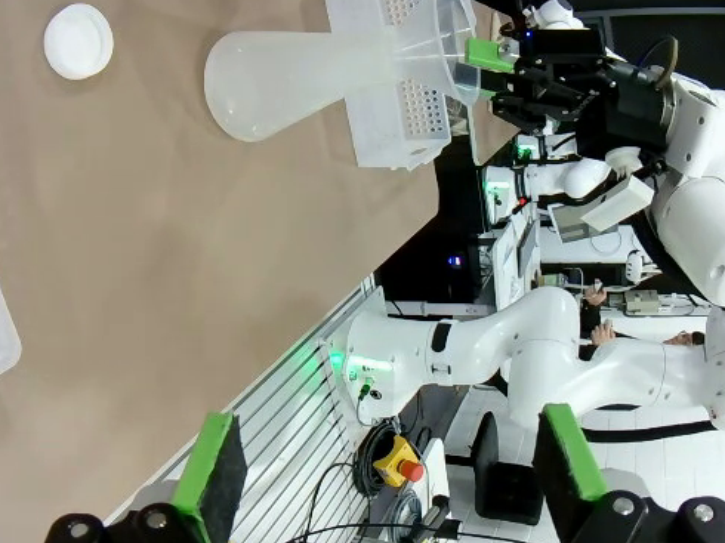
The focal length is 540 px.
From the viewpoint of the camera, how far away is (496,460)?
289.7cm

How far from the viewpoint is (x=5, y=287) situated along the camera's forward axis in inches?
10.77

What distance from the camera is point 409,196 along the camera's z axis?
0.860 m

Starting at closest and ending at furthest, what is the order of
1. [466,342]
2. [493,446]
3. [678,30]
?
1. [466,342]
2. [493,446]
3. [678,30]

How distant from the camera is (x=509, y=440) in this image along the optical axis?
132.39 inches

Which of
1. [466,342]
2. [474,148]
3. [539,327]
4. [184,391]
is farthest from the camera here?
[474,148]

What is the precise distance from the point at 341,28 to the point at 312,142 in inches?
6.43

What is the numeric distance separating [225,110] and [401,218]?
437 mm

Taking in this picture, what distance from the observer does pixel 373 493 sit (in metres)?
1.000

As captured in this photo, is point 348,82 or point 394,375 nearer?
point 348,82

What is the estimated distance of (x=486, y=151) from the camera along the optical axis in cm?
191.0

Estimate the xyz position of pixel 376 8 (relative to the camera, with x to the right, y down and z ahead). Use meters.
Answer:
(0.014, -0.317, 0.594)

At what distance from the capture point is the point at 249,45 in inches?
16.54

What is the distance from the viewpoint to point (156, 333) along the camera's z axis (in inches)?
15.29

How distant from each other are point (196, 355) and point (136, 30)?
10.45 inches

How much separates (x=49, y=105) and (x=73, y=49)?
0.042 metres

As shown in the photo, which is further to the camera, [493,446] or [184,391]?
[493,446]

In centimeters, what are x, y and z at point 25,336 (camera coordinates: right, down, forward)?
(-20.9, 3.9, 28.5)

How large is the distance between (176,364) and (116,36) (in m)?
0.258

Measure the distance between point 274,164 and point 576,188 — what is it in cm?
154.8

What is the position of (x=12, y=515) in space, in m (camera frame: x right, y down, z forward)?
(-0.219, 0.149, 0.258)

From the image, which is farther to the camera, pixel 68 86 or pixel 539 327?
pixel 539 327

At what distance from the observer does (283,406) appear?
30.06 inches
